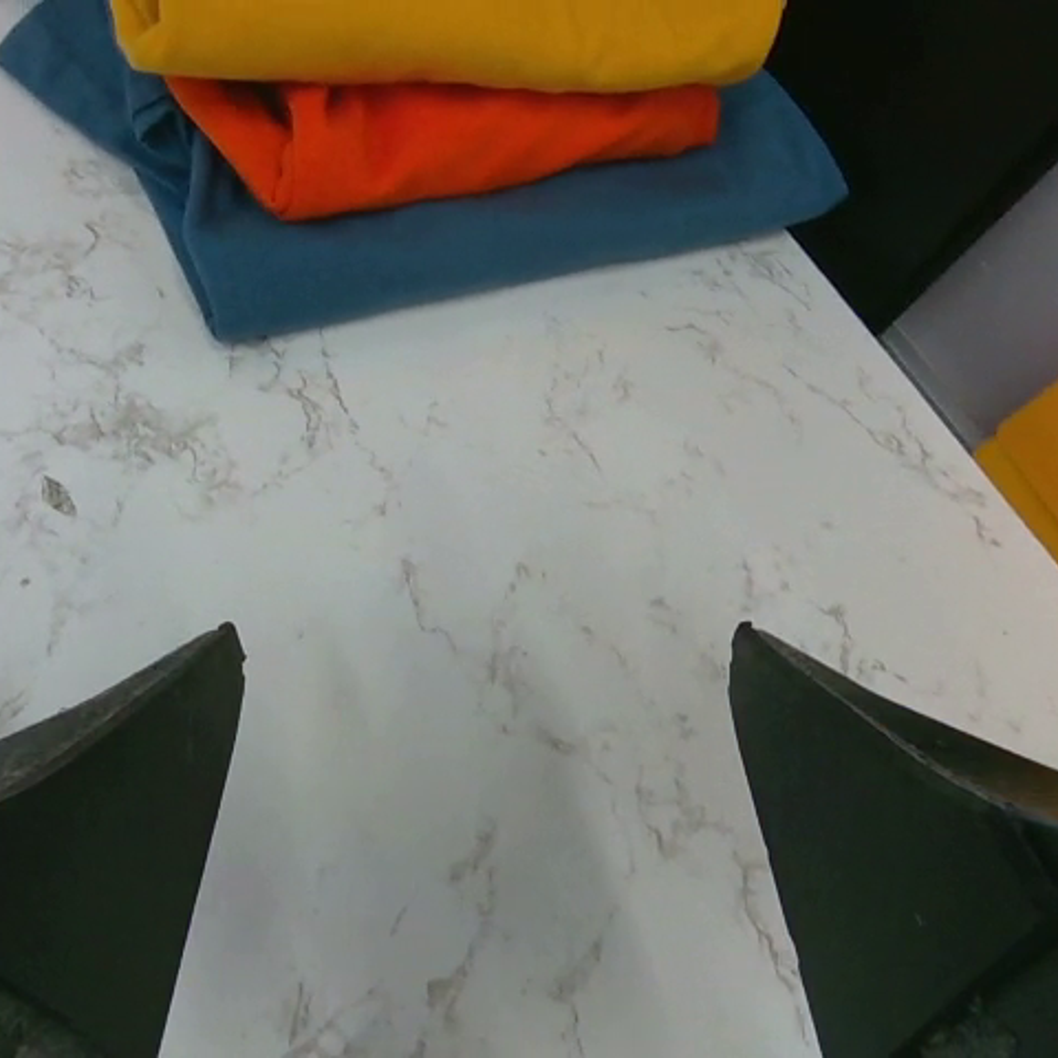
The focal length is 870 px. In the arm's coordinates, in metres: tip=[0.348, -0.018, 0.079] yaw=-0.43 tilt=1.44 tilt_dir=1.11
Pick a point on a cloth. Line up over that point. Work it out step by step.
Cloth: pixel (316, 153)
Going straight down, the gripper lands at: (436, 768)
Error right in the picture ≈ -0.043 m
Error up in the picture ≈ 0.149 m
Picture right, in the arm's axes = (cos(yaw), sin(yaw)) = (cos(-0.43), sin(-0.43)) = (0.909, -0.417)
Picture up, in the arm's axes = (-sin(yaw), cos(yaw)) = (0.417, 0.909)
Move = error right × picture right + error up × picture up = -0.043 × (0.909, -0.417) + 0.149 × (0.417, 0.909) = (0.023, 0.153) m
Target = tip + move = (0.348, -0.018) + (0.023, 0.153) = (0.371, 0.135) m
Distance to move = √(0.023² + 0.153²) = 0.155 m
Already lined up (within 0.02 m)? 0.155 ≥ 0.02, so no
